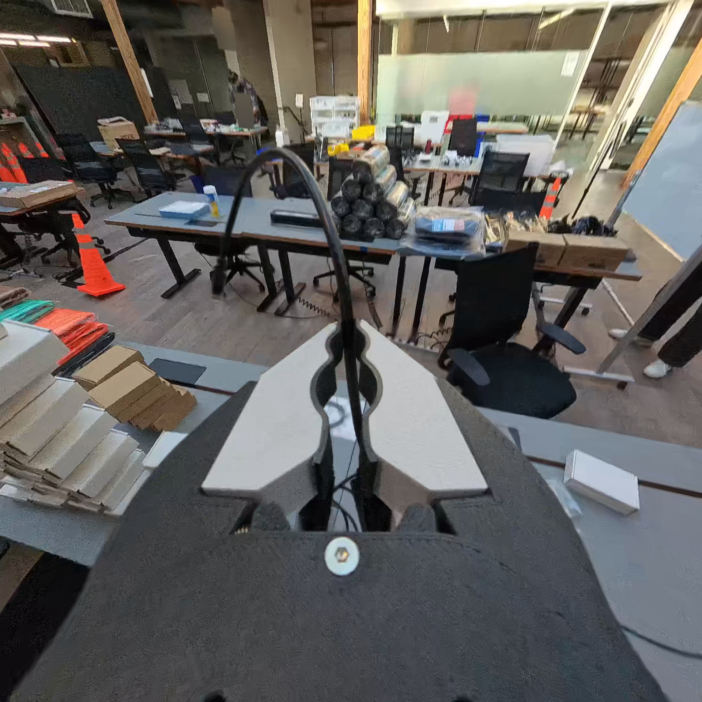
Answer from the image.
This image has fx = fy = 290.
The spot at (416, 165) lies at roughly 363 centimeters from the camera.
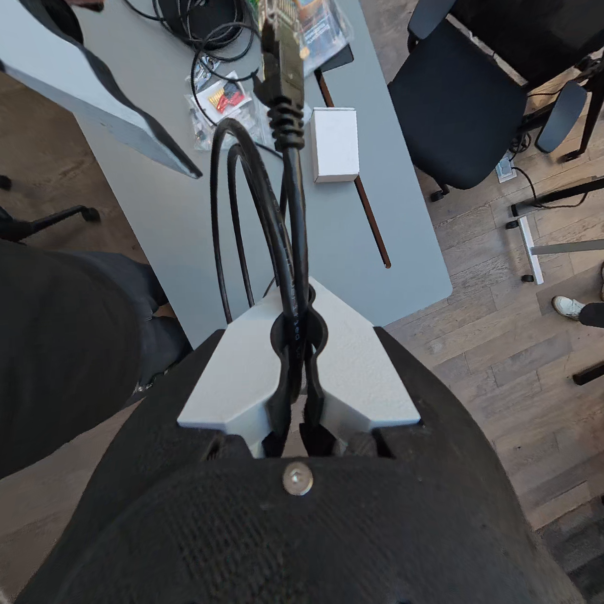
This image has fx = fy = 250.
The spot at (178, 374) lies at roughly 8 centimeters from the camera.
